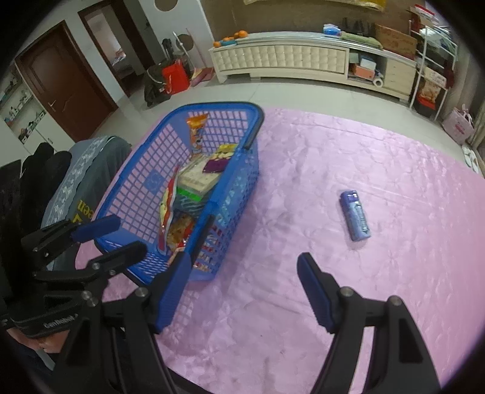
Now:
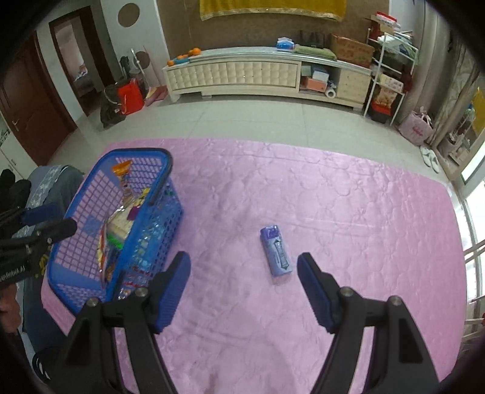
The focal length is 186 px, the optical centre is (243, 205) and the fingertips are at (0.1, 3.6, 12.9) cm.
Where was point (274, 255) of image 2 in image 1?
[356, 218]
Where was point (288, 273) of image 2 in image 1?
[366, 238]
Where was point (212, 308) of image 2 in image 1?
[290, 273]
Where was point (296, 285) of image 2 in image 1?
[372, 251]
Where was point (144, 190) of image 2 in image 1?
[220, 146]
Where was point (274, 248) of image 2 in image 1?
[355, 212]
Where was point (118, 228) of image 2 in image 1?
[191, 181]
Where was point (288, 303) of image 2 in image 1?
[365, 269]
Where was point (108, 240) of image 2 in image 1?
[178, 193]
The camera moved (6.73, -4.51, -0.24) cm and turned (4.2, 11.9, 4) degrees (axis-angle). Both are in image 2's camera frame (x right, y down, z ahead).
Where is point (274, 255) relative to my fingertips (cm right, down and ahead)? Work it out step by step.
Same point in image 1: (356, 218)
Lens distortion: too large to triangulate
Estimated depth ≈ 26.4 cm
Right of the camera ≈ 4.6 cm
Down from the camera ≈ 7.3 cm
Offset = (right, down, depth) − fingertips = (4.6, 7.3, 26.4) − (0.1, 3.6, 12.9) = (4.5, 3.7, 13.5) cm
Between the fingers? no
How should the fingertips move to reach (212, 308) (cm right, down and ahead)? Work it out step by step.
Same point in image 1: (290, 273)
Lens distortion: too large to triangulate
Estimated depth ≈ 24.1 cm
Right of the camera ≈ -4.6 cm
Down from the camera ≈ 15.2 cm
Offset = (right, down, depth) − fingertips = (-4.6, 15.2, 24.1) − (0.1, 3.6, 12.9) = (-4.7, 11.6, 11.2) cm
Between the fingers? no
